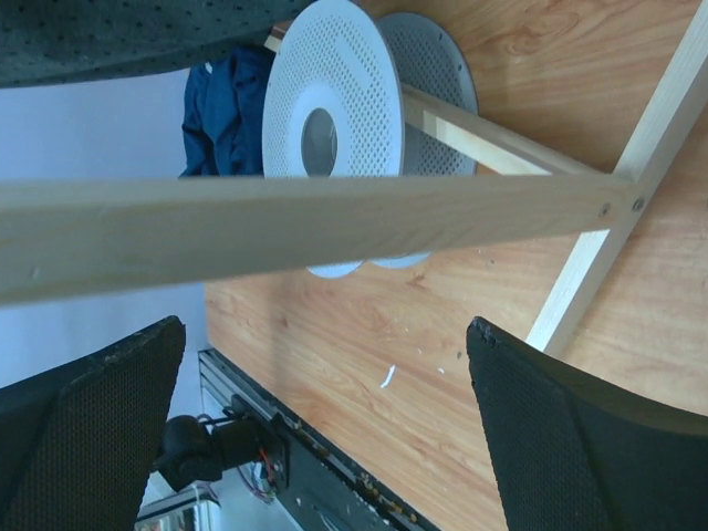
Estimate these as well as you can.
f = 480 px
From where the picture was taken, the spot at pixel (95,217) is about 9.5 cm away.
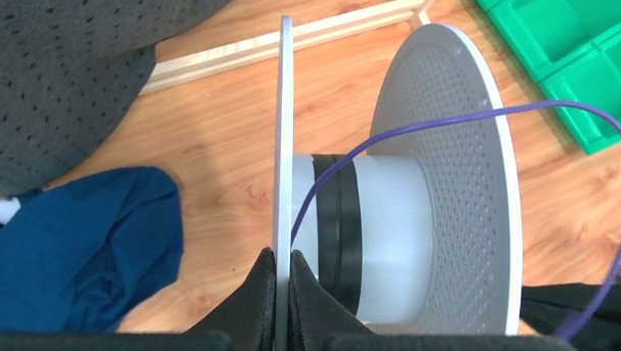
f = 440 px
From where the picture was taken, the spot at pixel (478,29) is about 66.4 cm away.
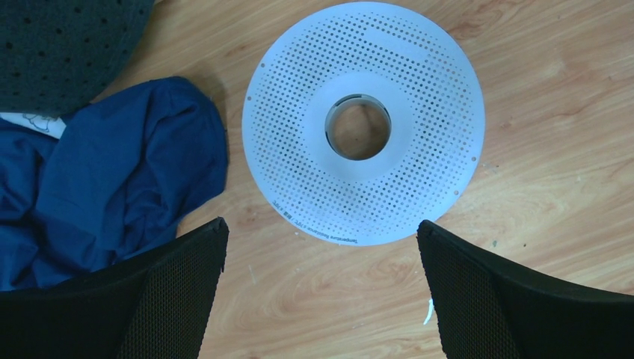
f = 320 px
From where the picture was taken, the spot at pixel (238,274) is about 36.6 cm away.
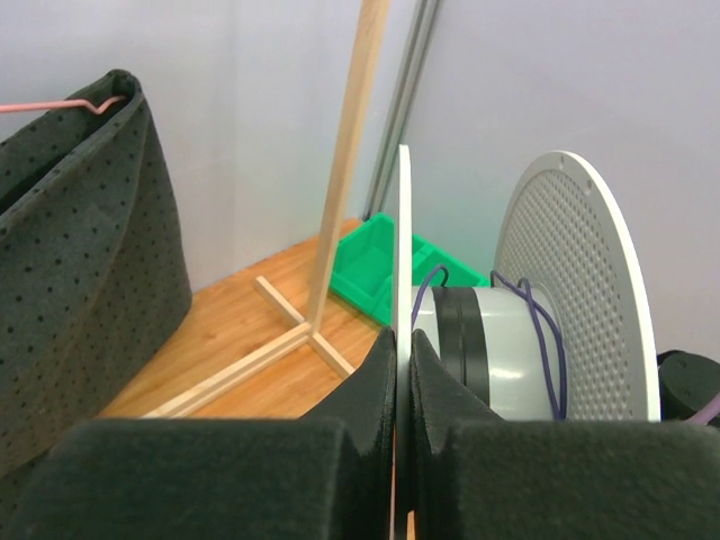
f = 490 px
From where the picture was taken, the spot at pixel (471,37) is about 75.2 cm away.
